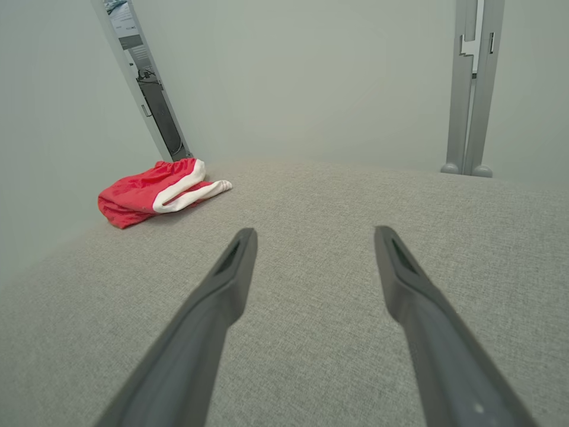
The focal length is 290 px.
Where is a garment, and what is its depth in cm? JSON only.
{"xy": [159, 190], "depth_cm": 41.1}
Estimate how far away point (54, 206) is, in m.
0.72
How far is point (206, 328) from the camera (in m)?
0.07
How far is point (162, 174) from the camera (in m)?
0.52
